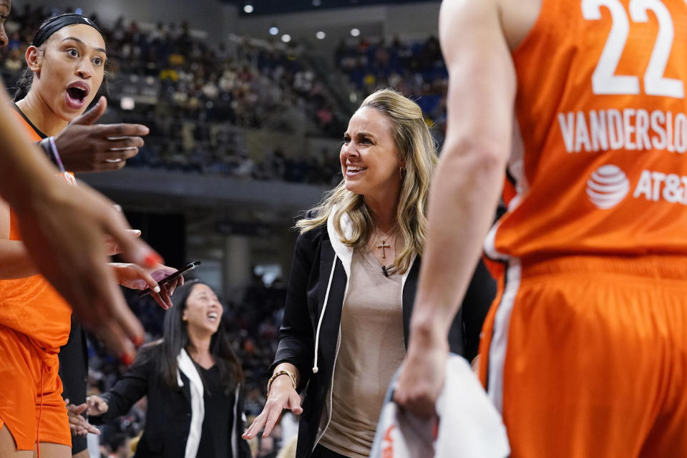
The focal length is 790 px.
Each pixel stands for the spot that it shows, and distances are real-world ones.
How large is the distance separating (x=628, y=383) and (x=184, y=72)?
18.5 meters

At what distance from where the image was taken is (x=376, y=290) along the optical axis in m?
2.95

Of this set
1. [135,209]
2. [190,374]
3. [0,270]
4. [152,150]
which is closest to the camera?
[0,270]

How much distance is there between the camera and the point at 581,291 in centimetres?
158

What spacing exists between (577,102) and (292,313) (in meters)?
1.74

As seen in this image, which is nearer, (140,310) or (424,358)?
(424,358)

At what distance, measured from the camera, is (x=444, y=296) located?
1489mm

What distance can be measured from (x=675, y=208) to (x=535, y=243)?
303mm

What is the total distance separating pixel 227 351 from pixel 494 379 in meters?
4.17

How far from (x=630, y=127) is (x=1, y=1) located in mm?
1886

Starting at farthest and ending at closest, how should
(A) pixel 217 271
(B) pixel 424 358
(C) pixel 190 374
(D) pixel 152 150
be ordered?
(A) pixel 217 271, (D) pixel 152 150, (C) pixel 190 374, (B) pixel 424 358

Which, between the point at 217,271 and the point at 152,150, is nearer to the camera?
the point at 152,150

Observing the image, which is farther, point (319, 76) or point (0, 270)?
point (319, 76)

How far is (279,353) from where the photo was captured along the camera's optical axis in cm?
298

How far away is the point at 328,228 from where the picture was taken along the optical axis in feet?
10.3

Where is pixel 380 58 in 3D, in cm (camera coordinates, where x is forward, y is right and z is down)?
(2317, 108, -501)

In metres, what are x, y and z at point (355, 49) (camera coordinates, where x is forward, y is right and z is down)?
(23.91, 0.36, -5.43)

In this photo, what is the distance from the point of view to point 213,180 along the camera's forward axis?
55.6 feet

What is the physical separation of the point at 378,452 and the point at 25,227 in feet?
2.70

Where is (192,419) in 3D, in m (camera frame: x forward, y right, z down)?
(5.13, -0.98, 1.24)

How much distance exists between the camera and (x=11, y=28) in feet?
54.7

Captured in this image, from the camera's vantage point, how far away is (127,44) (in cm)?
1902

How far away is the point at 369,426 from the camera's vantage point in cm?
281
